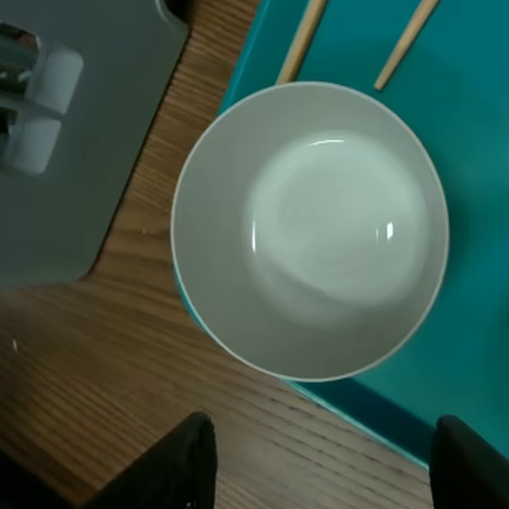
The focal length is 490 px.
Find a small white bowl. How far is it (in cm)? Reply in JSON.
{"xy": [310, 220], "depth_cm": 23.9}
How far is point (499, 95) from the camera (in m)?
0.211
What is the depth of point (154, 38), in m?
0.245
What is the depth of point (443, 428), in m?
0.087
